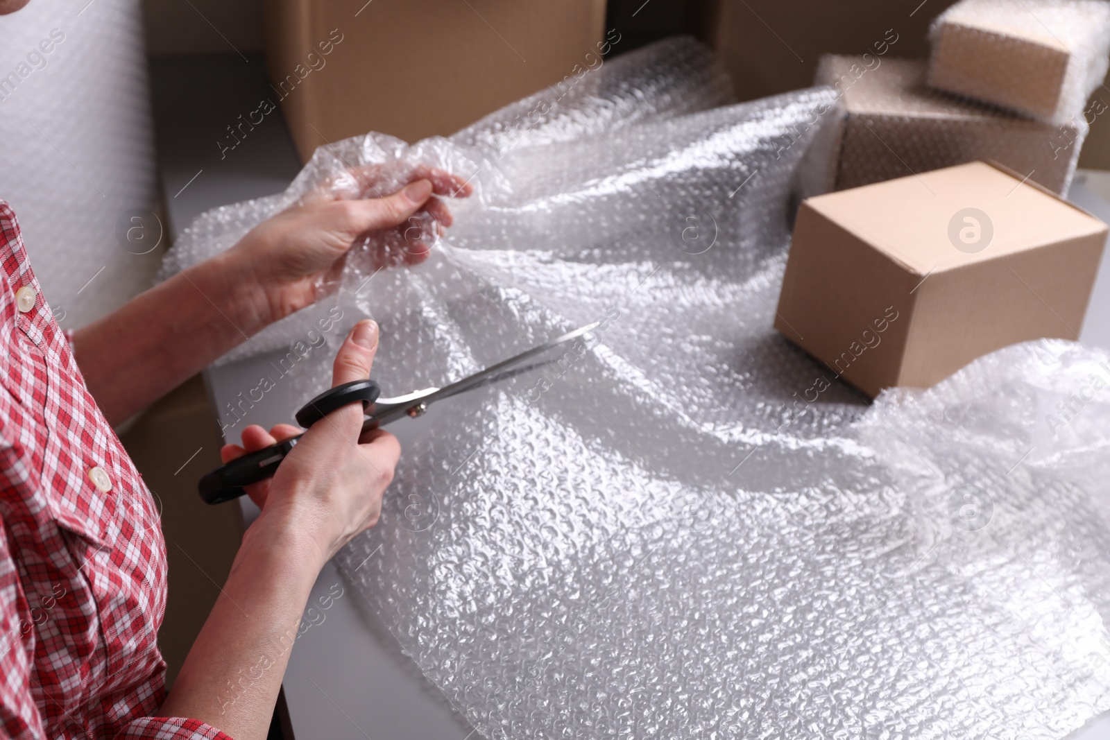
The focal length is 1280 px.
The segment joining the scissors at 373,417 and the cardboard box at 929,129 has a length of forty-one centimetres.
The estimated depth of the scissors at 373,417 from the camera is sixty-three centimetres.
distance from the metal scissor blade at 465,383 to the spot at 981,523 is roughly twenty-seven centimetres
